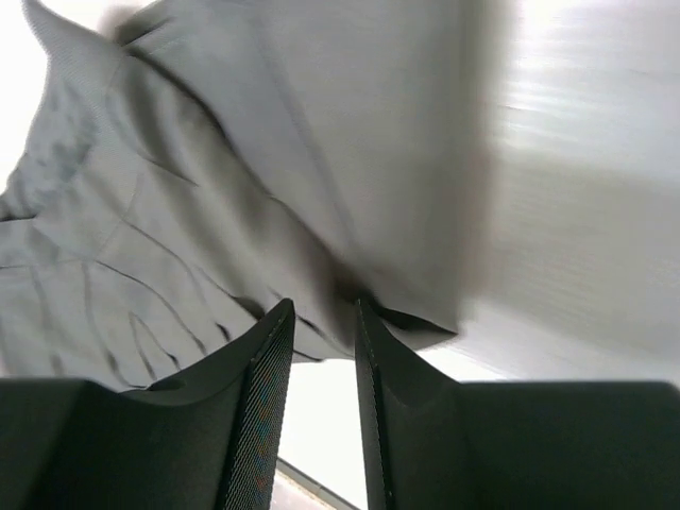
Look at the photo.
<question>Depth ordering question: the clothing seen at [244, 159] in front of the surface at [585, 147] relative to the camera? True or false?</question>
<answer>false</answer>
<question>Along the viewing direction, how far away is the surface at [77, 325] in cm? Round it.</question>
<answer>Roughly 36 cm.</answer>
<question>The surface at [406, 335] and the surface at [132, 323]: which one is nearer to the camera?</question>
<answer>Should be the surface at [406, 335].</answer>
